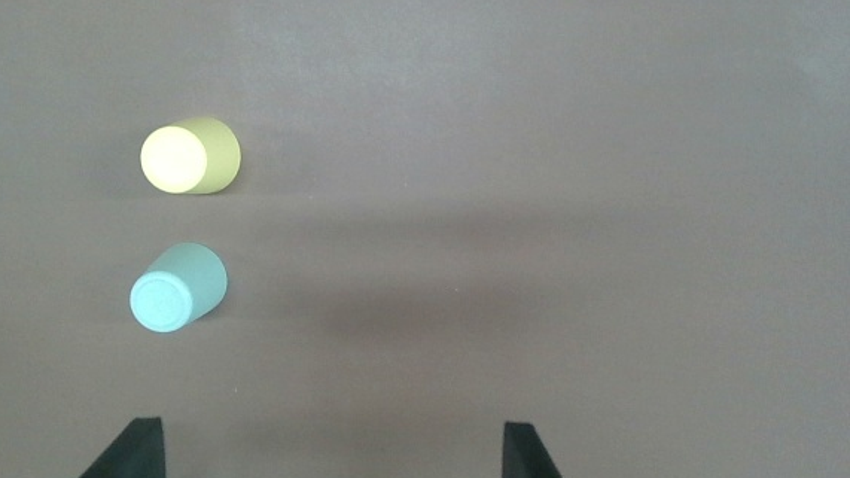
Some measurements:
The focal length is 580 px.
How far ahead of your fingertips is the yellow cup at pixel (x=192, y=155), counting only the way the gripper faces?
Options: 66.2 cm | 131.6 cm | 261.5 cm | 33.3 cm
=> 33.3 cm
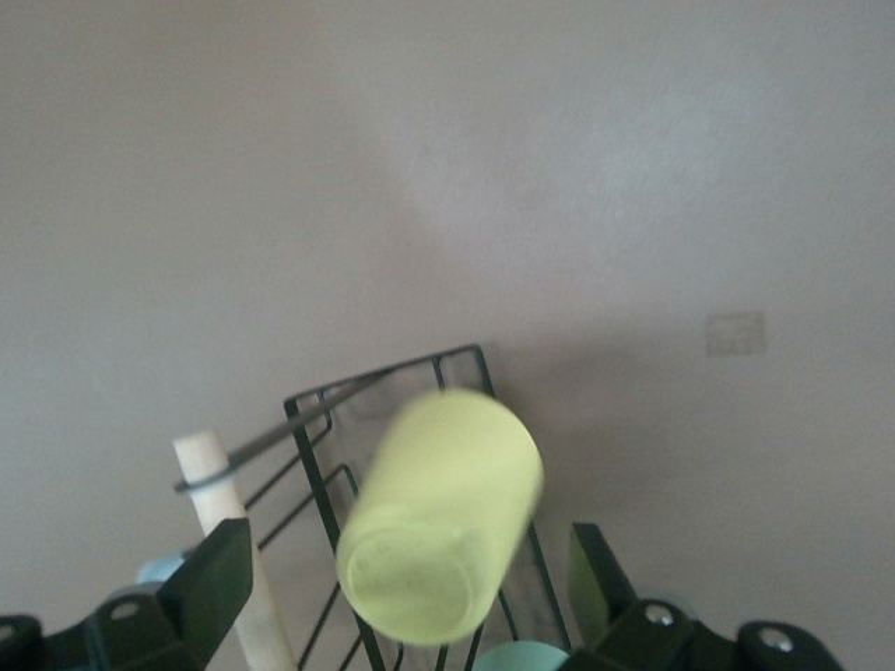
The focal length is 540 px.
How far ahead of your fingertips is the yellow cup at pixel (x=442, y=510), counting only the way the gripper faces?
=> 2.1 cm
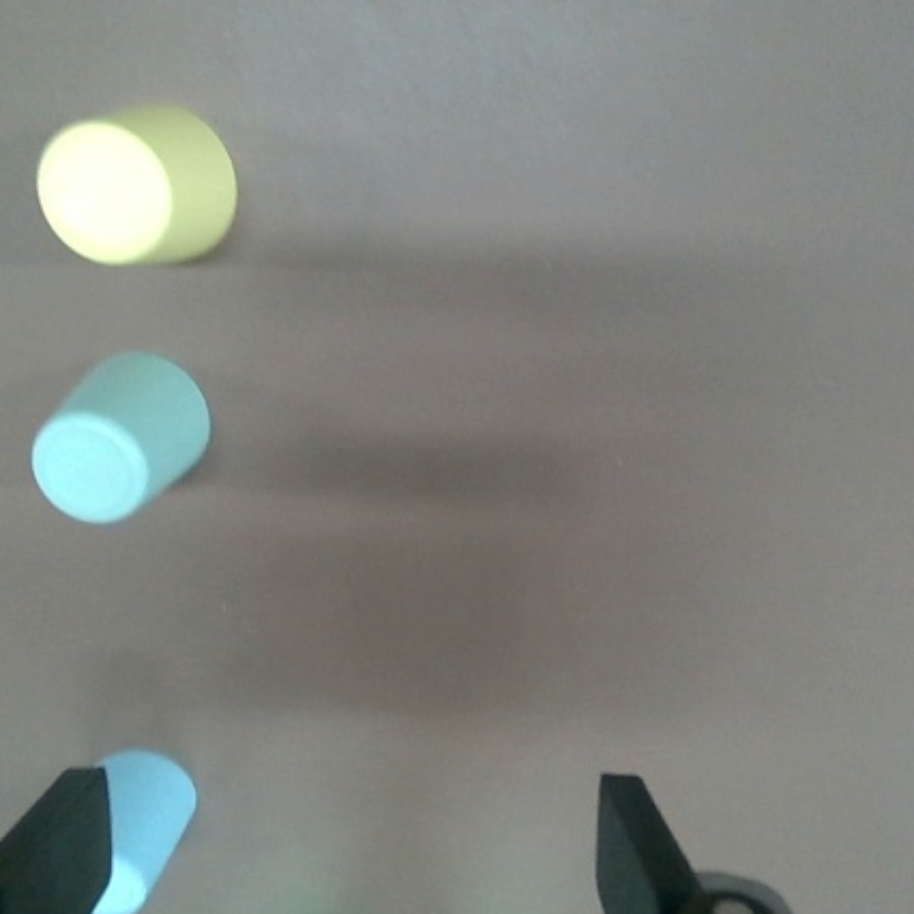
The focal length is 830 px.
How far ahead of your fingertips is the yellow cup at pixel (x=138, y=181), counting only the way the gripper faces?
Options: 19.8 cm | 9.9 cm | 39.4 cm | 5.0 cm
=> 19.8 cm
